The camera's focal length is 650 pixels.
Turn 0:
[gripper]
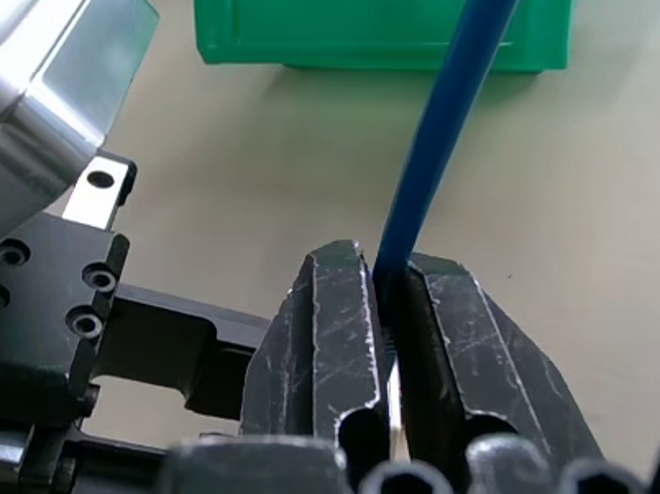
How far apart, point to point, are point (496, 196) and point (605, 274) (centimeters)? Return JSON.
{"value_cm": 3.7}

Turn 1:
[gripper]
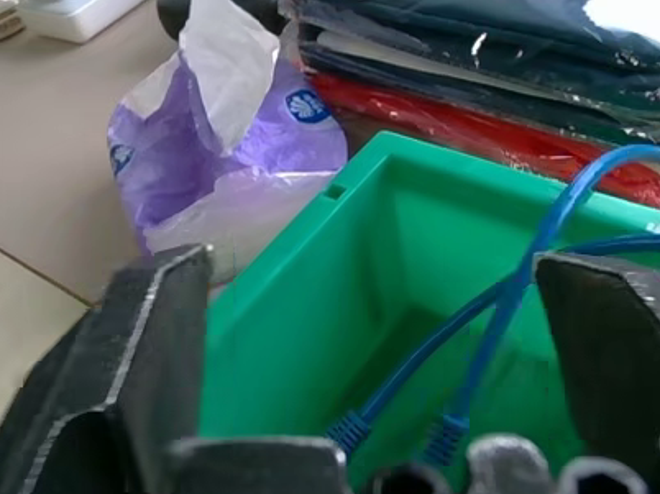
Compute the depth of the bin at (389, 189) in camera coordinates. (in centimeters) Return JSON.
{"value_cm": 22.5}

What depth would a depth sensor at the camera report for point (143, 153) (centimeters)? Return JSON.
{"value_cm": 29.3}

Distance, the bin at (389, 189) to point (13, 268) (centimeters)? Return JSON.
{"value_cm": 22.2}

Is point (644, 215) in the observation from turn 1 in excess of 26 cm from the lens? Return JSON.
{"value": false}

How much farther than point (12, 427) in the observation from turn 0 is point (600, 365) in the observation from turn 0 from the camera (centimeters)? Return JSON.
{"value_cm": 4.5}

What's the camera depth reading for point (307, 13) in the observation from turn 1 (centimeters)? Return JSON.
{"value_cm": 32.5}

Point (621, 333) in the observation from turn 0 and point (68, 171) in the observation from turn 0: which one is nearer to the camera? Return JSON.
{"value": "point (68, 171) in the observation from turn 0"}

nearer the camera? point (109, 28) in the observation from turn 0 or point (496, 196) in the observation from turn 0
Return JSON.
{"value": "point (109, 28) in the observation from turn 0"}

